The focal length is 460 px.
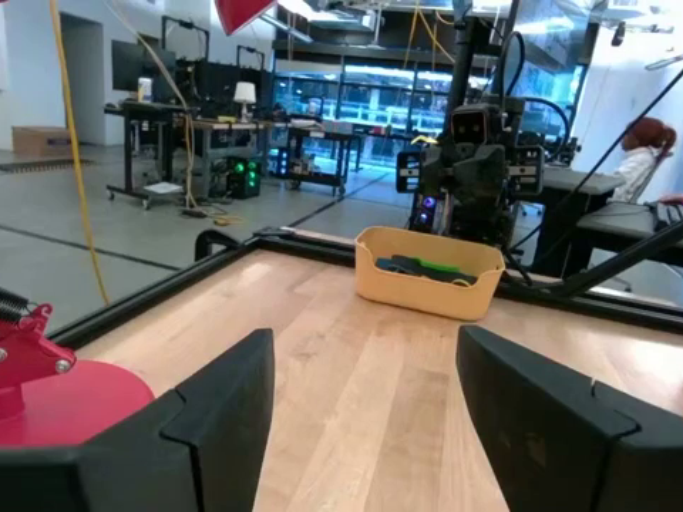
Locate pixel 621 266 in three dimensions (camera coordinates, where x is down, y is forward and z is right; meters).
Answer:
(0.016, 0.679, 0.402)

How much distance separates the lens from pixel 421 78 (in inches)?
190.60

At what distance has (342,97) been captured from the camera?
5047mm

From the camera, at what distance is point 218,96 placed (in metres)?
4.57

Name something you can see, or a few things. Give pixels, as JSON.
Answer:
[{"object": "person", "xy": [645, 150]}]

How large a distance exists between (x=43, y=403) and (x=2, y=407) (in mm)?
27

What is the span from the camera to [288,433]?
0.36 m

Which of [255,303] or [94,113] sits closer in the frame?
[255,303]

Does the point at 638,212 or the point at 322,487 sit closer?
the point at 322,487

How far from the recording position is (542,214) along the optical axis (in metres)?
1.19

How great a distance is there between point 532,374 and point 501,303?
26.03 inches

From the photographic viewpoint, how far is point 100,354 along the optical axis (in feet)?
1.40

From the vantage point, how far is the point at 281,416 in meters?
0.38

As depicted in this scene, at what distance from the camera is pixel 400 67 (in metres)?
4.87

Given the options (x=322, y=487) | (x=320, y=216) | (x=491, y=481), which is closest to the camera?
(x=322, y=487)

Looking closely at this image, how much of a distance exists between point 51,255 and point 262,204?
227.0cm

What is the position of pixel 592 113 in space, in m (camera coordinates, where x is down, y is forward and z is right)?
(-1.434, 4.720, 2.511)

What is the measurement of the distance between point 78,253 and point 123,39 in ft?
10.16
